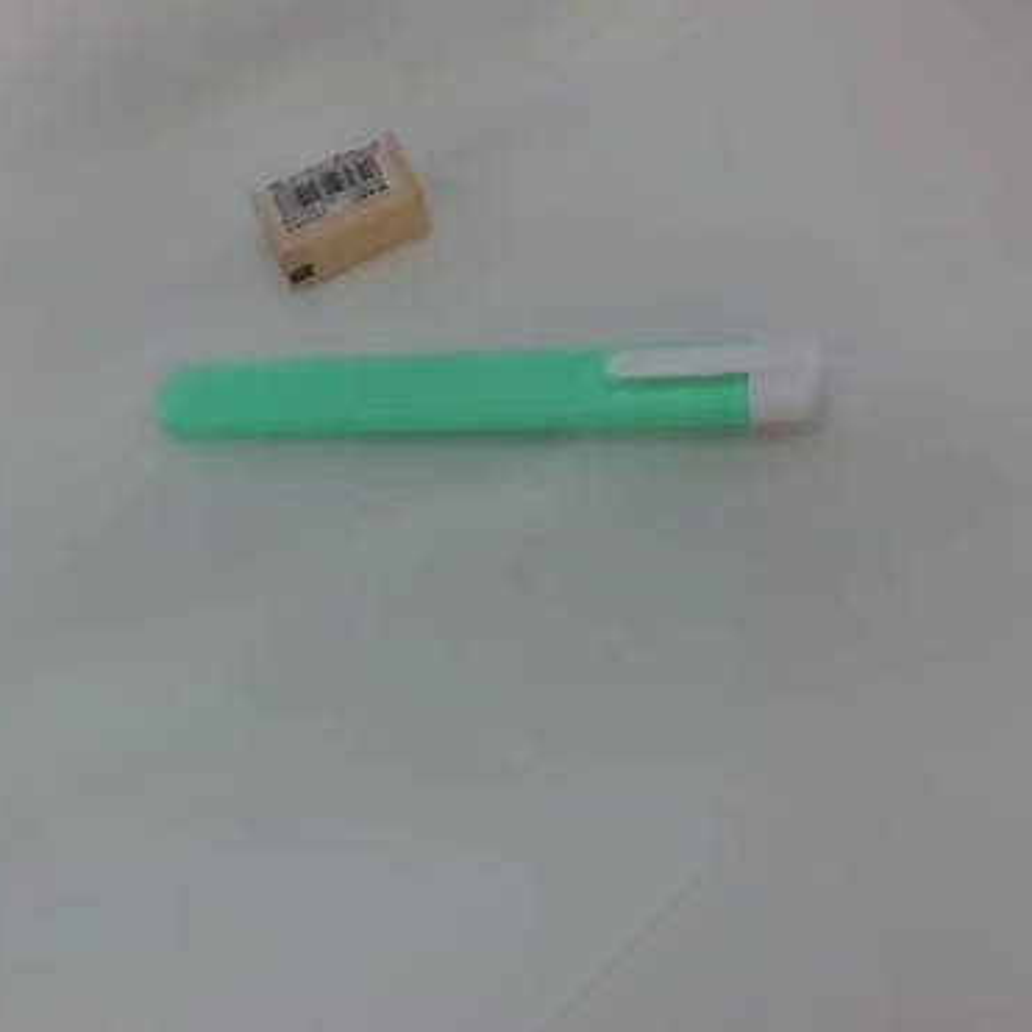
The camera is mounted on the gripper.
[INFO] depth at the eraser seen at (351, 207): 34.0 cm
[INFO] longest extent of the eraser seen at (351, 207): 3.2 cm
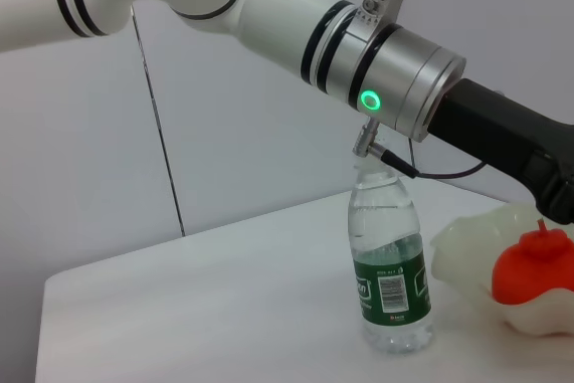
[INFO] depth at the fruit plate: 60.7 cm
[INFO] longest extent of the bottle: 16.7 cm
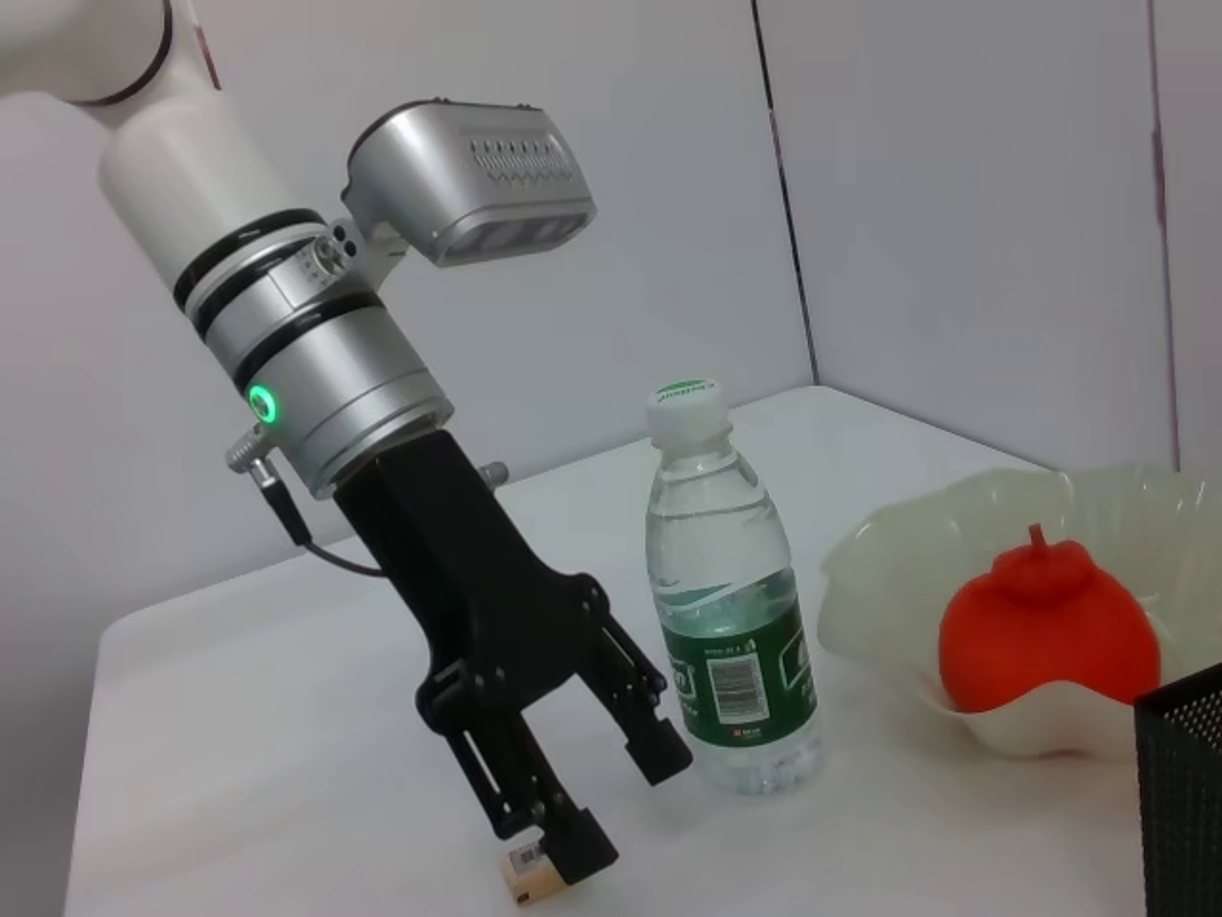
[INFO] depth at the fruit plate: 57.5 cm
